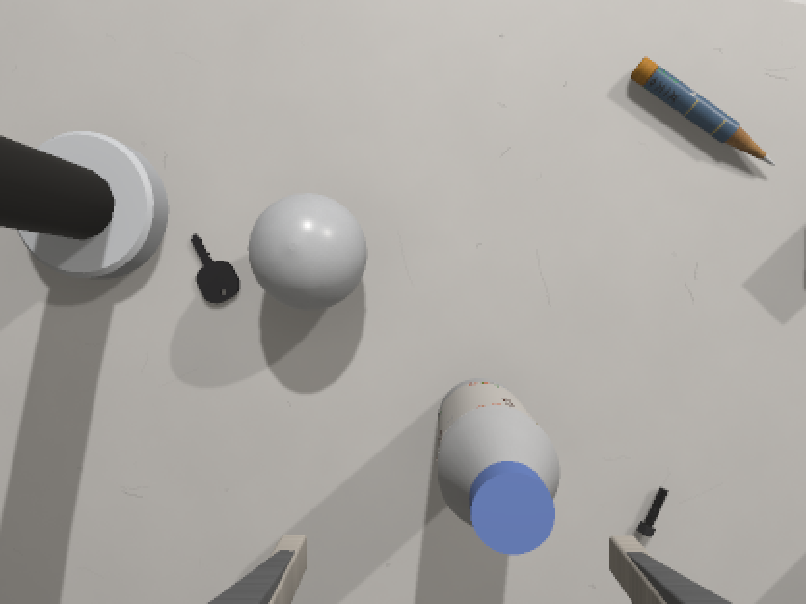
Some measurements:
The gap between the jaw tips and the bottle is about 63 mm.
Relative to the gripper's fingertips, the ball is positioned 69 mm to the left, 98 mm up and 120 mm forward.
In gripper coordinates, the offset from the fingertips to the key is 143 mm to the left, 89 mm up and 185 mm forward.
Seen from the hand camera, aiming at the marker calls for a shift up.
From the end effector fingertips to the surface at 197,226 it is 273 mm.
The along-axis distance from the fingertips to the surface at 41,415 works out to 192 mm.
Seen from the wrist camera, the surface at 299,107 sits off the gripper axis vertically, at 196 mm up.
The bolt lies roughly 228 mm from the fingertips.
